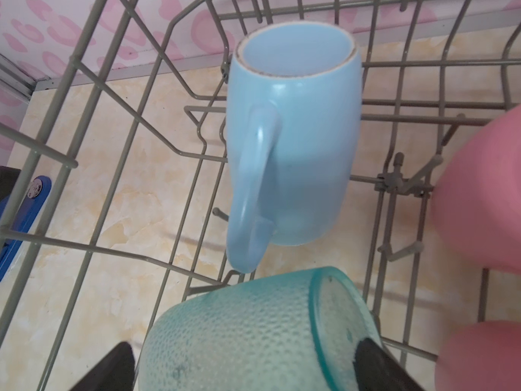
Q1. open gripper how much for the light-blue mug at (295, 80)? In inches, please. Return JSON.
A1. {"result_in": 2.7}

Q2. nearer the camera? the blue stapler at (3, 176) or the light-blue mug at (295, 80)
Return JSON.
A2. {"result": "light-blue mug"}

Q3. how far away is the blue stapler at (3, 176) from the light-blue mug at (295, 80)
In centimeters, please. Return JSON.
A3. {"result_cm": 40.2}

